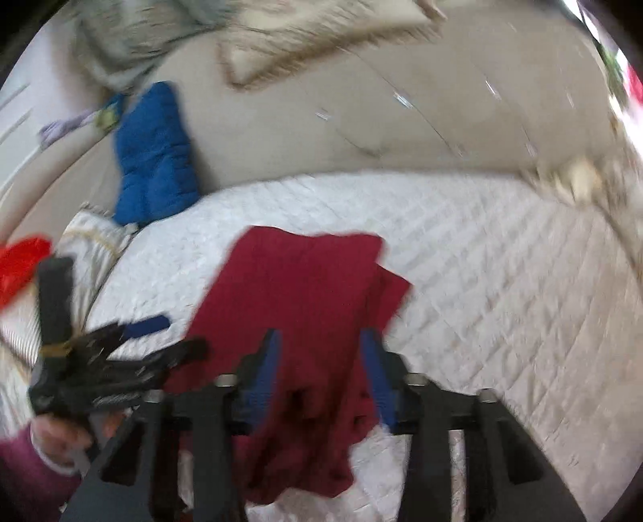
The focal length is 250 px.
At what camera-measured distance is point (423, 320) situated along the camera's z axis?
0.21 meters

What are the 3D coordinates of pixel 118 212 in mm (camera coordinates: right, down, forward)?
(-748, -212, 665)

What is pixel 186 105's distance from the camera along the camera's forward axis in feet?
1.67

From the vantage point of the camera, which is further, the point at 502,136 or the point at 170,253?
the point at 170,253

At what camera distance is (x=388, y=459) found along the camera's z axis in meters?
0.14

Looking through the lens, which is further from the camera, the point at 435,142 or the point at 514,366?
the point at 435,142

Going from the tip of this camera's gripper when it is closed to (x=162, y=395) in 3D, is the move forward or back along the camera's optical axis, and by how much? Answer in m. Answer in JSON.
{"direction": "back", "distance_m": 0.064}

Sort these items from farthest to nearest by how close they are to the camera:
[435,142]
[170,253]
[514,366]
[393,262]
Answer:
1. [170,253]
2. [435,142]
3. [393,262]
4. [514,366]

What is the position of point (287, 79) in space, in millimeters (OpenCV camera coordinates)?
(-67, -378, 382)

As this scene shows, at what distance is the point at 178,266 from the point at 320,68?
1.551 ft

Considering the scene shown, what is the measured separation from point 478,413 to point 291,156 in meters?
0.56

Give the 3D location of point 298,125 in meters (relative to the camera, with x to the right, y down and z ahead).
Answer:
(-0.049, -0.298, 0.449)

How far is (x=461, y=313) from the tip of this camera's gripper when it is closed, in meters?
0.15

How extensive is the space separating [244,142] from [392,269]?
492 millimetres

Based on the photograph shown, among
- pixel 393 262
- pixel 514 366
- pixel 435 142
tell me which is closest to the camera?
pixel 514 366

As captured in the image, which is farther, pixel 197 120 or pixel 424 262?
pixel 197 120

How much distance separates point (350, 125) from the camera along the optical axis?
0.40 meters

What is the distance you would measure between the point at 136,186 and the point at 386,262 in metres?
0.87

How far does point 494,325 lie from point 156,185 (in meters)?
0.85

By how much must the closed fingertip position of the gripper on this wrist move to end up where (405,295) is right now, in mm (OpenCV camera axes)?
(81, -12, 104)

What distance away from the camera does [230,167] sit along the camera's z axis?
610mm

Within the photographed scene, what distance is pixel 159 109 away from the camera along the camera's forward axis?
0.47 m

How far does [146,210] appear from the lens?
0.66 m

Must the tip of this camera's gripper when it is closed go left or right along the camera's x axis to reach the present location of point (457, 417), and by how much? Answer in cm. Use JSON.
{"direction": "right", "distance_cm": 4.2}

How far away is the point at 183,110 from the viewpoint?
0.52m

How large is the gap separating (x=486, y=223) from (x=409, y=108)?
9.09 inches

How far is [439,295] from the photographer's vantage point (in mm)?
225
